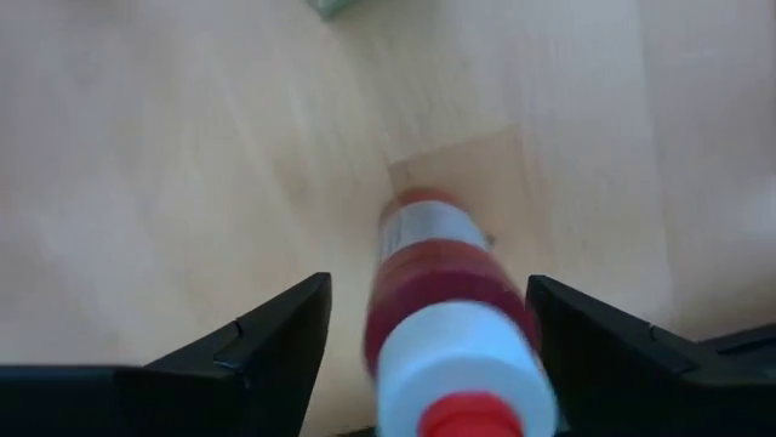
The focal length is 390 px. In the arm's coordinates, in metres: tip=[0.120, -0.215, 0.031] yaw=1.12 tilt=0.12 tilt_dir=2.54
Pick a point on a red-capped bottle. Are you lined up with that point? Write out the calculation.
Red-capped bottle: at (451, 324)
Going straight down, the gripper lands at: (416, 246)
Offset right in the image ≈ -0.001 m
Offset up in the image ≈ 0.014 m, ignoring height (the point only appears below the landing spot because of the viewpoint)
Image right, in the arm's axes = (cos(yaw), sin(yaw)) = (cos(1.12), sin(1.12)) = (0.436, 0.900)
Image up, in the arm's axes = (-sin(yaw), cos(yaw)) = (-0.900, 0.436)
Move = offset right × image right + offset up × image up = -0.001 × (0.436, 0.900) + 0.014 × (-0.900, 0.436) = (-0.013, 0.005) m
New position = tip + move = (0.120, -0.215) + (-0.013, 0.005) = (0.107, -0.210) m
Distance to move = √((-0.013)² + 0.005²) = 0.014 m
Lined up (within 0.02 m)? 0.014 < 0.02, so yes
